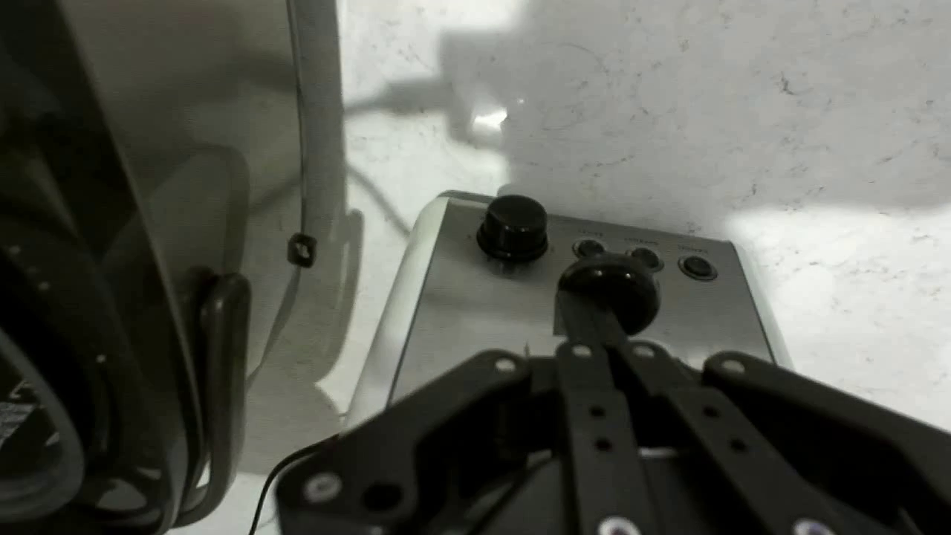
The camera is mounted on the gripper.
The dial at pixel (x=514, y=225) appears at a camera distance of 0.213 meters.
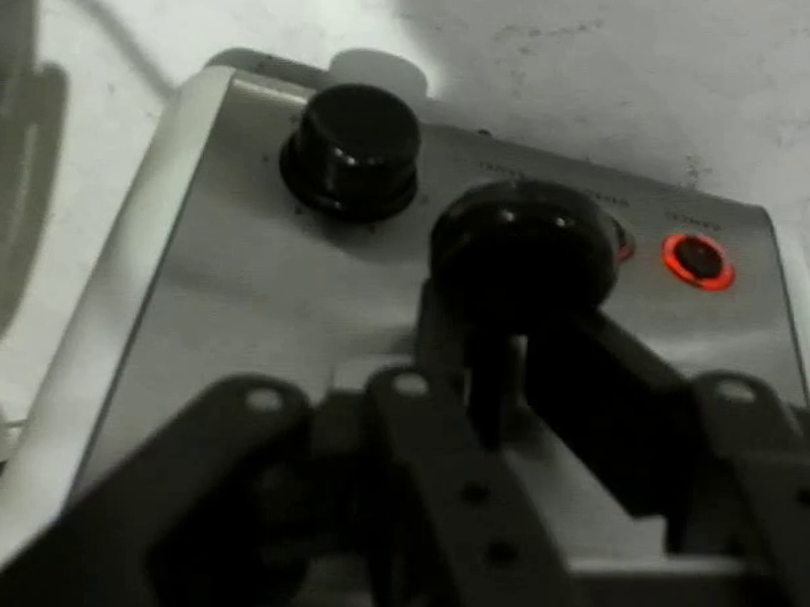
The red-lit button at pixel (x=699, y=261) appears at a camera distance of 0.210 meters.
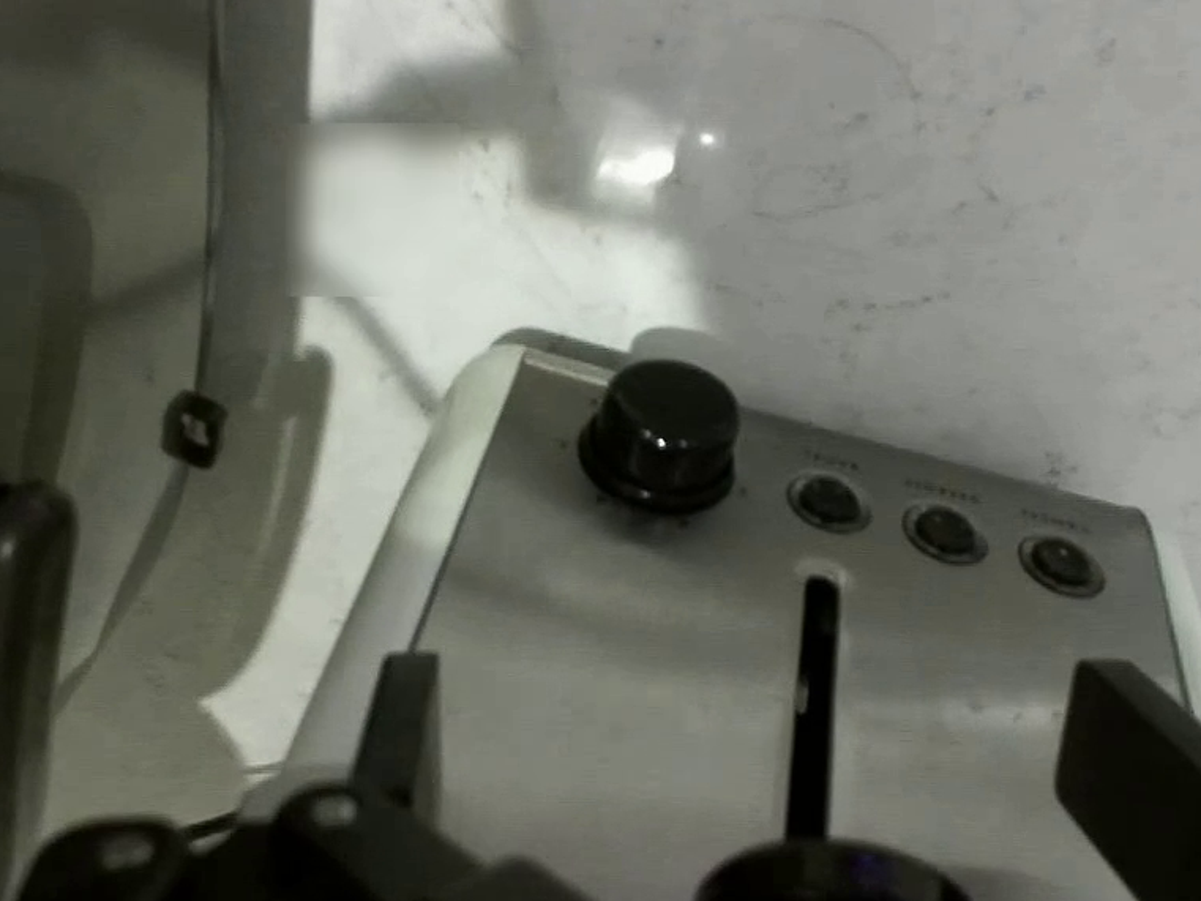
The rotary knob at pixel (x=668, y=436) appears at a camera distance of 0.203 meters.
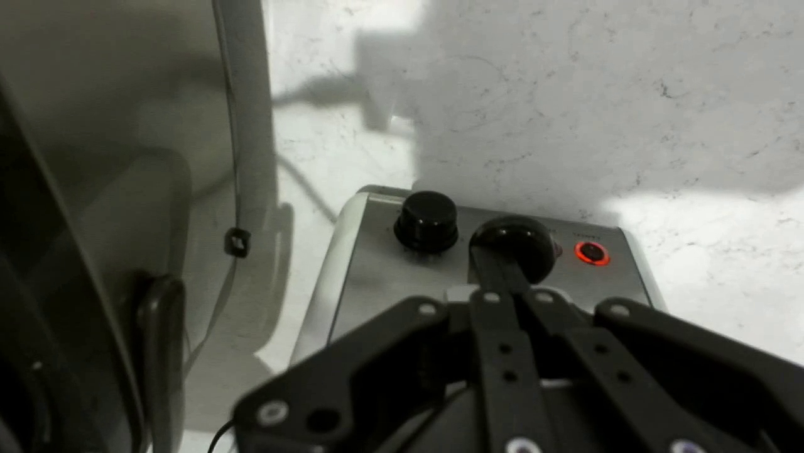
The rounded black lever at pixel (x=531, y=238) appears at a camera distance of 0.166 meters.
